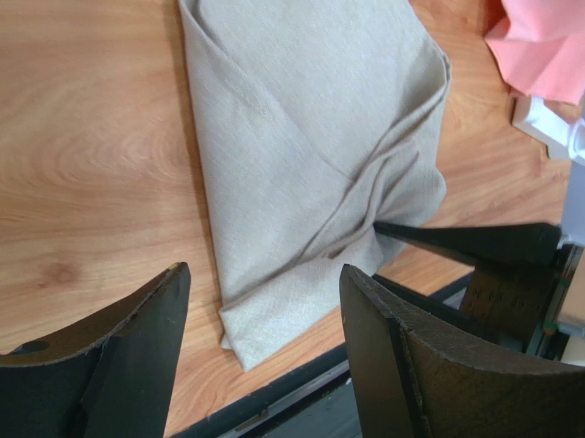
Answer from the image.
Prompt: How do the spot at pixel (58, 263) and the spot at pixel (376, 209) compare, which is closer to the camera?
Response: the spot at pixel (58, 263)

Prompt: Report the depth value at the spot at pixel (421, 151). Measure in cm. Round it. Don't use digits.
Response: thirty-three centimetres

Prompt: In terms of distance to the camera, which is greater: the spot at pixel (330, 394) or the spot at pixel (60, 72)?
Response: the spot at pixel (330, 394)

